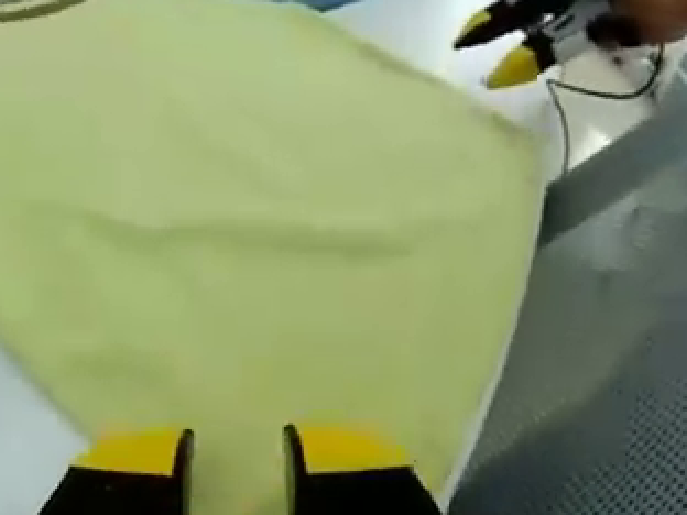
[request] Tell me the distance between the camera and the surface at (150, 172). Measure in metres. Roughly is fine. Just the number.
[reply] 0.20
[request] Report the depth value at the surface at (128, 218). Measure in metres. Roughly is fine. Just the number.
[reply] 0.18
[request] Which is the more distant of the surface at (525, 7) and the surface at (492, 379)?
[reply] surface at (525, 7)
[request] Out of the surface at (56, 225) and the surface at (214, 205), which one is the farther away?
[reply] surface at (214, 205)
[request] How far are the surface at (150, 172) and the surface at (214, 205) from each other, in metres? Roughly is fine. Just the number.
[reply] 0.04
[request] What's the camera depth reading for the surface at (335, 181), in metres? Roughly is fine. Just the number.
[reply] 0.24
